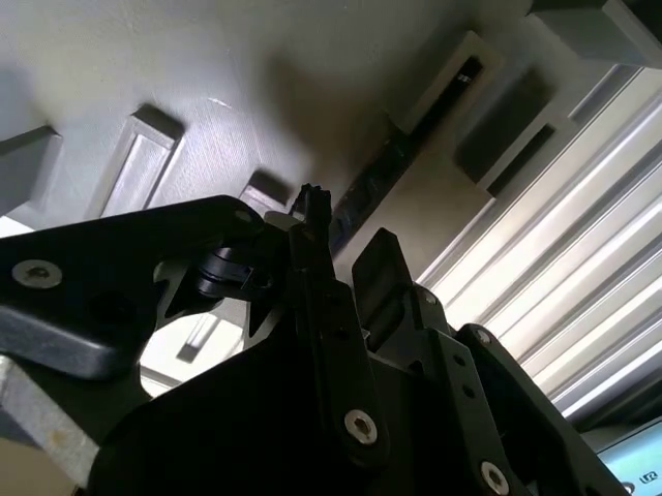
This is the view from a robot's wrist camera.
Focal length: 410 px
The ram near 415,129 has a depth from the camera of 13.9 centimeters.
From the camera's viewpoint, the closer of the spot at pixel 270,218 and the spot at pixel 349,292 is the spot at pixel 349,292.
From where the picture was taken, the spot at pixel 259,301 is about 10.6 centimeters away.
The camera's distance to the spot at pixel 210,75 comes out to 14.6 centimeters.
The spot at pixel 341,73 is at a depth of 14.7 centimeters.
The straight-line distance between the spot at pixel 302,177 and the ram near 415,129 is 4.9 centimeters.
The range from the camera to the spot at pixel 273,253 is 10.6 centimeters.
